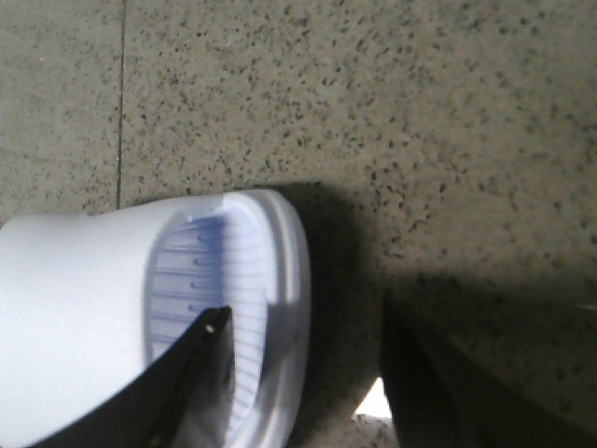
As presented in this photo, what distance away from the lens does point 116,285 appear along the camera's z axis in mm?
147

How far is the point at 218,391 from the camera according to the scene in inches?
3.45

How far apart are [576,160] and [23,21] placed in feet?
1.229

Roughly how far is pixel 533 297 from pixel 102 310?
12.7 centimetres

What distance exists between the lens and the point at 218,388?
8.8cm

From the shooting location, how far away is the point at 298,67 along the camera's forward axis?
0.177m

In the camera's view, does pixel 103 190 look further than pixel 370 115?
Yes

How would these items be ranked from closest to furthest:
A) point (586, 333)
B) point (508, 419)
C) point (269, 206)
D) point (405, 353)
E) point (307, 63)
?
1. point (508, 419)
2. point (405, 353)
3. point (586, 333)
4. point (269, 206)
5. point (307, 63)

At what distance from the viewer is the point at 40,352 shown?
0.157 m

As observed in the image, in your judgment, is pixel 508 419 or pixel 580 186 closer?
pixel 508 419

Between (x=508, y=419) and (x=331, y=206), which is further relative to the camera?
(x=331, y=206)

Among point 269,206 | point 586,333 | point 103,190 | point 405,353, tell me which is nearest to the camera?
point 405,353

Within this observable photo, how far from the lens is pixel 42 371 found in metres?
0.157

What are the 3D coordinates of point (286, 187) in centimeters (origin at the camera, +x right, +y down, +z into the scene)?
(-0.3, -1.0, 17.3)

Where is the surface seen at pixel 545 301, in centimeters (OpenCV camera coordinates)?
(6.3, 2.2, 11.7)

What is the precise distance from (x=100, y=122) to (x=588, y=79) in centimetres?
23.1

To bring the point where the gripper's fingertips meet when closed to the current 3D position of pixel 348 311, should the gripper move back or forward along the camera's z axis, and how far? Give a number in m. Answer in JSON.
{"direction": "forward", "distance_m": 0.033}

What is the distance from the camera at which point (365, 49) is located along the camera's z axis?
0.161 metres

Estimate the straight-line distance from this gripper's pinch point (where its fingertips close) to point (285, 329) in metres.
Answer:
0.010

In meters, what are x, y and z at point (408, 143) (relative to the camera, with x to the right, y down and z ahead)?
(0.036, -0.022, 0.145)

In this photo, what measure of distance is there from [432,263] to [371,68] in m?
0.069

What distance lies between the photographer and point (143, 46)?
0.796ft

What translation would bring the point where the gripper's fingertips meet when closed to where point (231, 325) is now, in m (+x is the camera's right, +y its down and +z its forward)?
(-0.017, -0.008, -0.017)

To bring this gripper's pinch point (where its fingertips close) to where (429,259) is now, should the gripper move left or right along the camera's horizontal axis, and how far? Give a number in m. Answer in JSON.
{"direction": "right", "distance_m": 0.037}

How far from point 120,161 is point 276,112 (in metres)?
0.105

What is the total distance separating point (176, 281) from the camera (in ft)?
0.489
